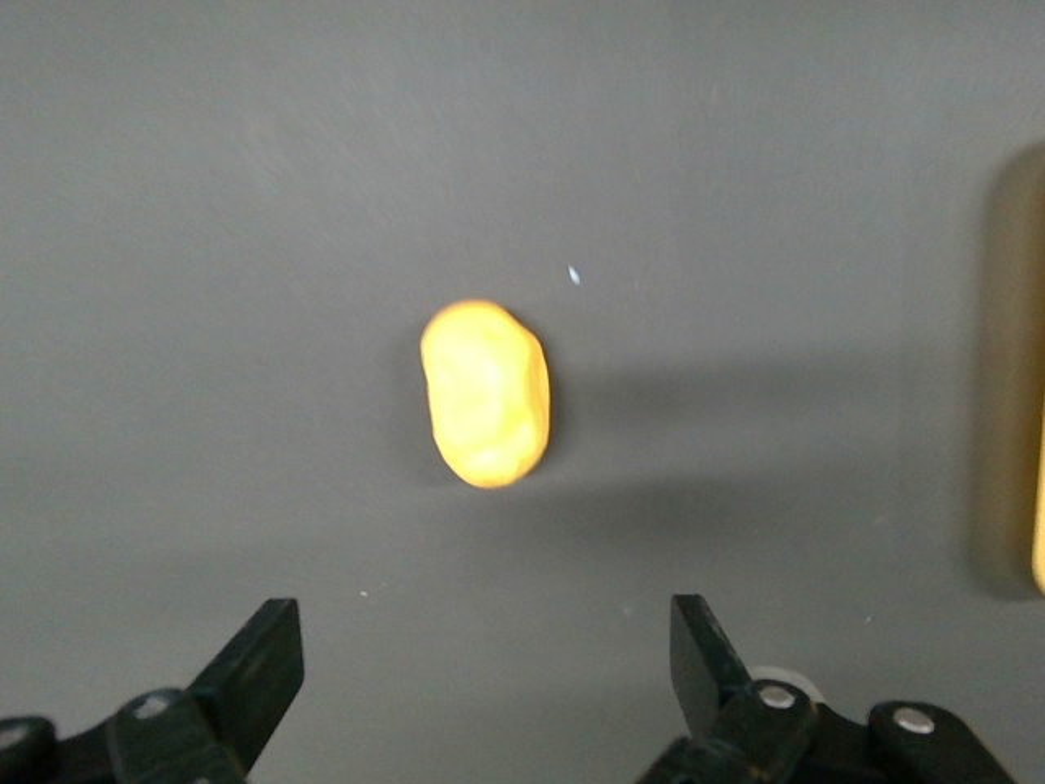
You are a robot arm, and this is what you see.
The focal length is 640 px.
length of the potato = 9.4 centimetres
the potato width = 6.3 centimetres
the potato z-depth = 30.5 centimetres
